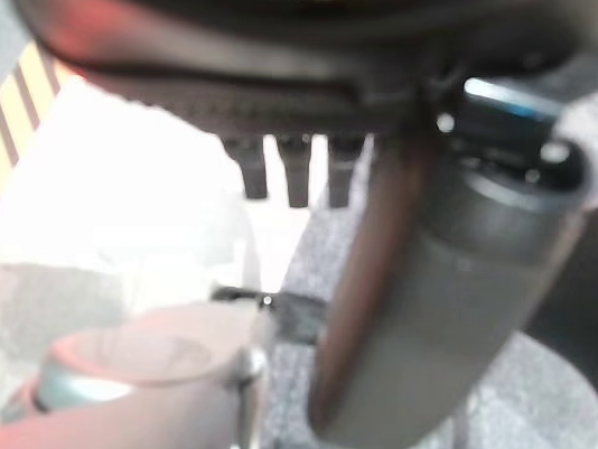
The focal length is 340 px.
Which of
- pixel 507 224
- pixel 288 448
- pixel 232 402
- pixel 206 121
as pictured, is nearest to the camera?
pixel 507 224

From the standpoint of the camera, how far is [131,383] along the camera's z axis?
14.2cm

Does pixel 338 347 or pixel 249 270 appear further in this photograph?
pixel 249 270

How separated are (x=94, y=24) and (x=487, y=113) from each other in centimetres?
5.6

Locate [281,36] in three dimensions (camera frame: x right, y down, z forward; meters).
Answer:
(-0.002, -0.025, 0.046)

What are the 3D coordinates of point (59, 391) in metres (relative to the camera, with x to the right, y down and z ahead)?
(-0.089, 0.062, 0.132)

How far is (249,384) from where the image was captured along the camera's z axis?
0.622ft

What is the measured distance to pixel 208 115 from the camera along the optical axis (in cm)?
6.9

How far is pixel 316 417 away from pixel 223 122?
0.083 meters

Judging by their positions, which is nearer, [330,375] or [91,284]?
[330,375]

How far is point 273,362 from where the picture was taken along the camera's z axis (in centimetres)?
47.6

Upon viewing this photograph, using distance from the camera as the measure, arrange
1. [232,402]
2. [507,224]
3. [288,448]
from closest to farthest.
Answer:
[507,224] < [232,402] < [288,448]

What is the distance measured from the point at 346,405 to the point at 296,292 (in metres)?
0.414

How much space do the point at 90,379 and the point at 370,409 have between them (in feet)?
0.378

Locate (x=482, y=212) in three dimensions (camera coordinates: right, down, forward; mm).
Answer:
(26, -2, 47)

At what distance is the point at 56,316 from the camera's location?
1.552 feet

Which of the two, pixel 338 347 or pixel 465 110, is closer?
pixel 465 110

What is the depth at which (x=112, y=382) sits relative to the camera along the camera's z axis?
0.139 metres

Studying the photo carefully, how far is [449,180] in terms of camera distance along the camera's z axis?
0.161 ft

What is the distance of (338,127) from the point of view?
65 millimetres

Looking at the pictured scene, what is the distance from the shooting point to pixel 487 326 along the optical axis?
57mm

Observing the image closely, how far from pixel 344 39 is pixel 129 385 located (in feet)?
0.487

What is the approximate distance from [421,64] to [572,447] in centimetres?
68.5
